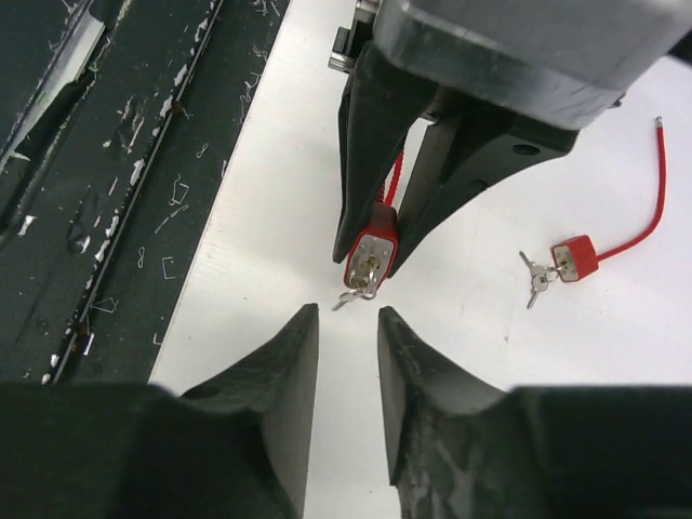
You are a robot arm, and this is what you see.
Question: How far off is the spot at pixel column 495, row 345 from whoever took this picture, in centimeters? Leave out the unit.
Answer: 32.4

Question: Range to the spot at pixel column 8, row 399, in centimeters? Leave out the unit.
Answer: 3.4

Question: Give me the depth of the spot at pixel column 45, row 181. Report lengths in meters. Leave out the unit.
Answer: 0.222

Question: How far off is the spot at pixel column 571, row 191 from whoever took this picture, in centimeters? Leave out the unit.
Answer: 39.1

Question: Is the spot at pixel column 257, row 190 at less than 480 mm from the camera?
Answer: yep

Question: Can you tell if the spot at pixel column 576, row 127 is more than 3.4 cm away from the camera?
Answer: yep

